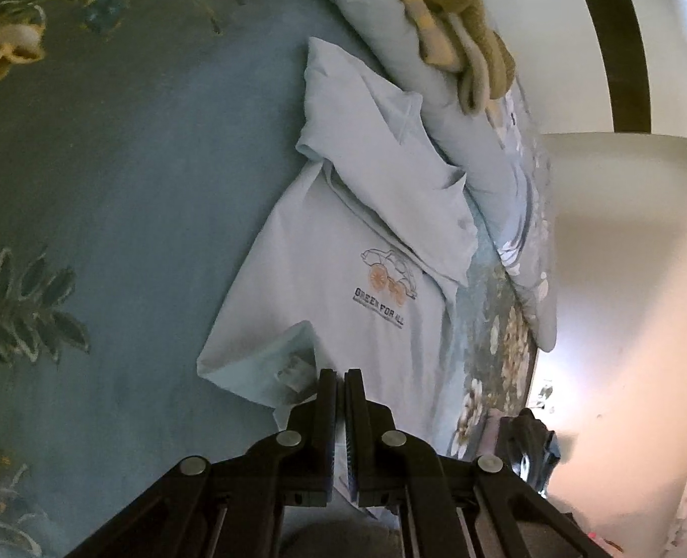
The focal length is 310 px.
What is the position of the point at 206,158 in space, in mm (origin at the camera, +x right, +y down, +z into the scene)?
(-88, -79, 175)

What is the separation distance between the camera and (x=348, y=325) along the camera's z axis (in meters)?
0.276

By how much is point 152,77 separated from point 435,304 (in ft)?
1.289

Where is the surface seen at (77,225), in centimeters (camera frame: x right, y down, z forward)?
(-14.3, -3.1, 11.8)

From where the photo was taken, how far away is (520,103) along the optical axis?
837 mm

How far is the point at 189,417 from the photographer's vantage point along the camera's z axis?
16.7cm

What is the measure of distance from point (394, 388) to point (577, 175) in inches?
77.97

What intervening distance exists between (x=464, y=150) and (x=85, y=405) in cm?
49.0

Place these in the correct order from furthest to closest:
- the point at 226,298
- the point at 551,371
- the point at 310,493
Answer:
the point at 551,371, the point at 226,298, the point at 310,493

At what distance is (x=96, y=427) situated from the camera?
11.9 centimetres

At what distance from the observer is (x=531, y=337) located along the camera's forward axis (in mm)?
977

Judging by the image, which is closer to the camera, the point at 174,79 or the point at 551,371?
the point at 174,79

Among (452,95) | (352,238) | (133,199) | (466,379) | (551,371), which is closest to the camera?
(133,199)

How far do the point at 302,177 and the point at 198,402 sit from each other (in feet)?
0.584

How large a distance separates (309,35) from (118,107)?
0.630ft

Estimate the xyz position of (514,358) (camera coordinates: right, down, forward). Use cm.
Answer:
(51.1, 23.2, 79.6)

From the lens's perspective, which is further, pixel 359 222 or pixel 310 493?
pixel 359 222

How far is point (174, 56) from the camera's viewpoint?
0.145 m

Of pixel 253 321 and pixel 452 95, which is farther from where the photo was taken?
pixel 452 95

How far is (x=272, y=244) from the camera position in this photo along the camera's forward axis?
0.211 metres

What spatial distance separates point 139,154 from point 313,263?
0.503 feet

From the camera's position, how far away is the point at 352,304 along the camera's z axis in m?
0.280

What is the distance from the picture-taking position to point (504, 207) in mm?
511
